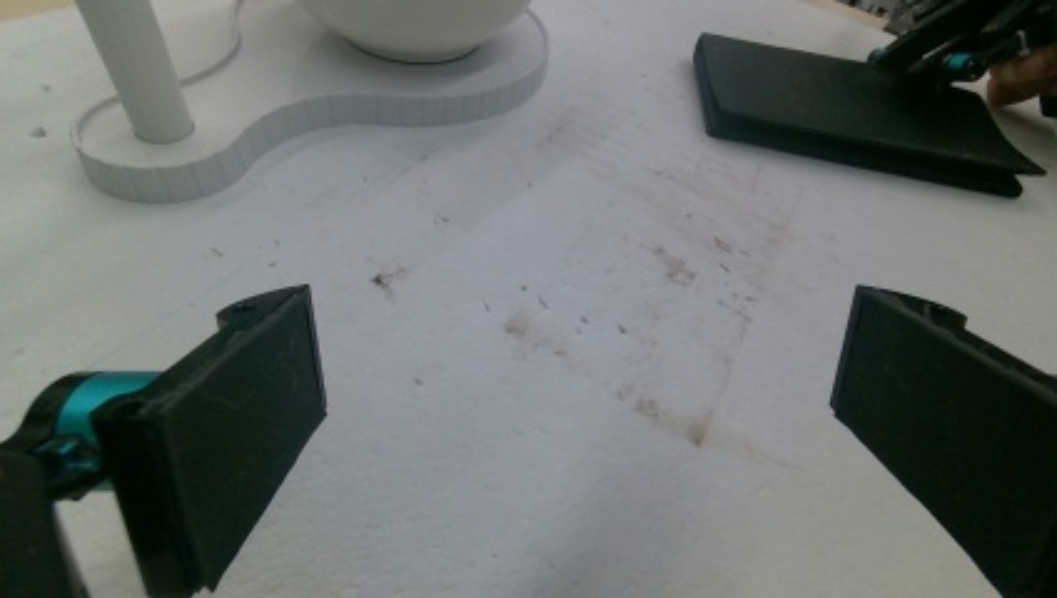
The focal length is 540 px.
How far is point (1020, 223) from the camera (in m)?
0.297
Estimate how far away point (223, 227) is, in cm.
19.6
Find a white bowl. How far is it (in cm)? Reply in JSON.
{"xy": [405, 31], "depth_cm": 23.7}
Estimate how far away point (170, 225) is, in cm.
19.3
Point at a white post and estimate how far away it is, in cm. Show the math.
Position in the image: (133, 66)
Opposite edges: (113, 78), (167, 53)
Span in the image = sqrt((167 - 113)^2 + (78 - 53)^2) = 60 px
Physical span: about 2.0 cm
Depth = focal length * physical span / span in the image = 540 * 2.0 / 60 = 18.0 cm
